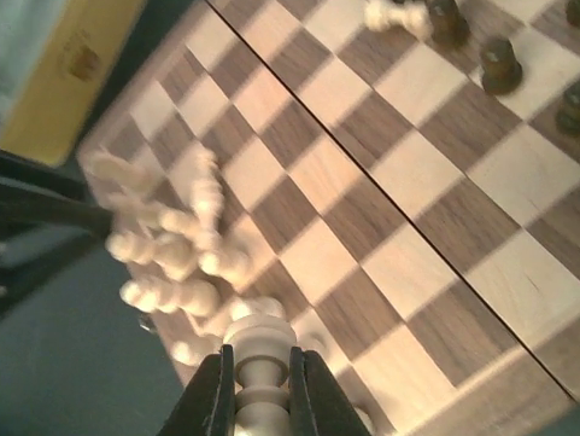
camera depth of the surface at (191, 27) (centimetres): 29.8
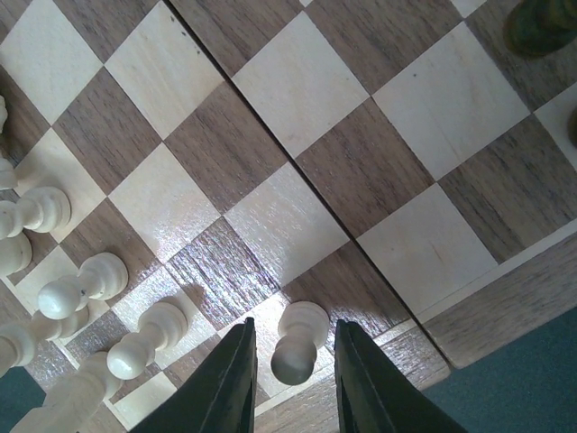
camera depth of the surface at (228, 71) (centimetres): 10.5
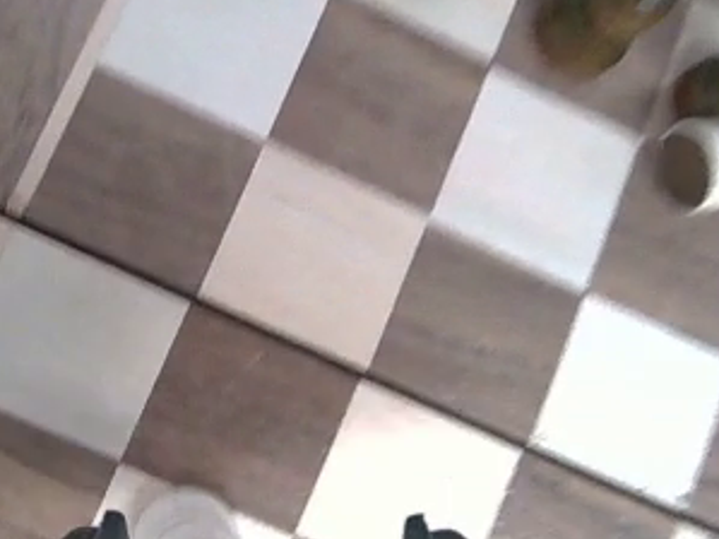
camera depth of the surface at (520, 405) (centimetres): 16.3
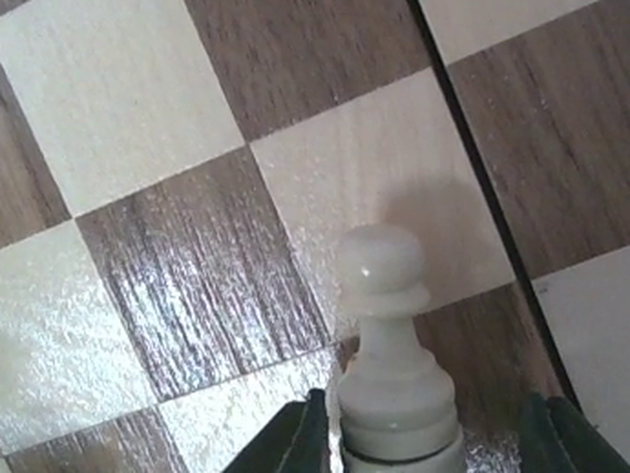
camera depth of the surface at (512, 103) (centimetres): 8.9
